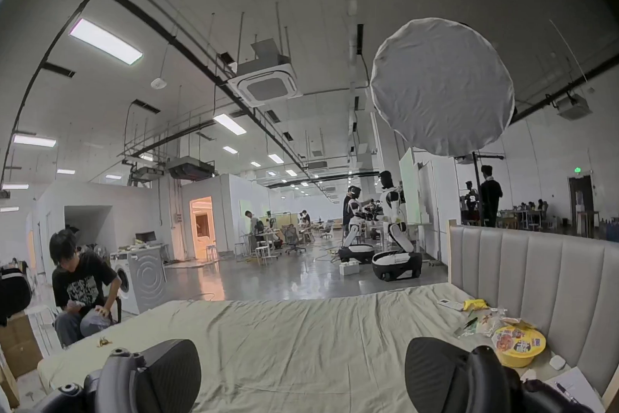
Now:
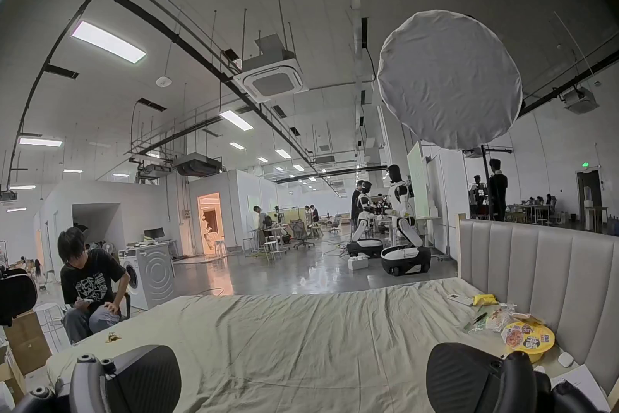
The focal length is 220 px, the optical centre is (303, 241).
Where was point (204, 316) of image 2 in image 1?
[195, 321]
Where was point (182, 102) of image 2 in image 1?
[176, 105]
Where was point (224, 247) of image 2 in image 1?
[216, 252]
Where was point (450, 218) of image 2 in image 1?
[441, 224]
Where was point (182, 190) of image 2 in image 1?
[174, 193]
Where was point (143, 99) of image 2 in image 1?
[137, 101]
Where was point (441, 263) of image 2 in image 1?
[432, 268]
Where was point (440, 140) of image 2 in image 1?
[431, 146]
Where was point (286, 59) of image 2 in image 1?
[281, 63]
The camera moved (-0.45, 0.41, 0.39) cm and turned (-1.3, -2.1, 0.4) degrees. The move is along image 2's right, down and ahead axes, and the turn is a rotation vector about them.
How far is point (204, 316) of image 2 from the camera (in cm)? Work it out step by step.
In image 1: (195, 321)
Lens distortion: too large to triangulate
Estimated depth ~ 106.9 cm
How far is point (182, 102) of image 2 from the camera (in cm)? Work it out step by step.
In image 1: (176, 105)
Lens distortion: too large to triangulate
Estimated depth ~ 538.3 cm
